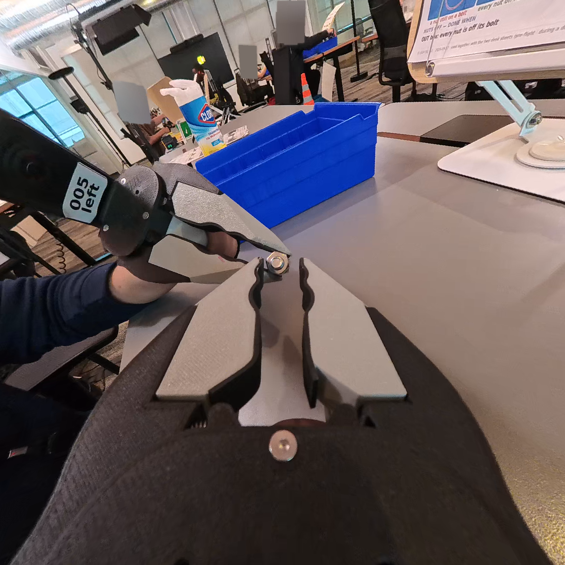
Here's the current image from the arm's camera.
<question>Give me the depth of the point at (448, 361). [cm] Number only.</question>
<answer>17.5</answer>
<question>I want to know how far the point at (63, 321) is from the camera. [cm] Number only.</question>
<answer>32.2</answer>
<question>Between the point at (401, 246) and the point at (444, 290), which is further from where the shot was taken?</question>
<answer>point at (401, 246)</answer>
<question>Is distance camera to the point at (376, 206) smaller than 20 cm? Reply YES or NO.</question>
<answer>NO</answer>
